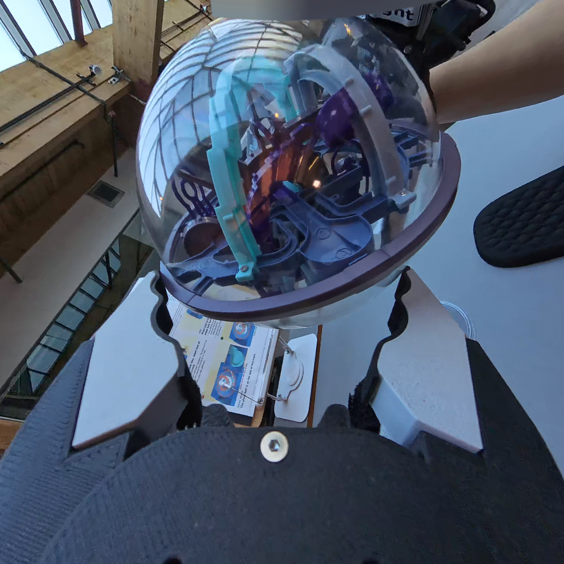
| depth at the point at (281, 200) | 93 millimeters |
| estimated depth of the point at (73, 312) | 3746 millimeters |
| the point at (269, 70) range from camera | 92 millimeters |
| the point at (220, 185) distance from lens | 89 millimeters |
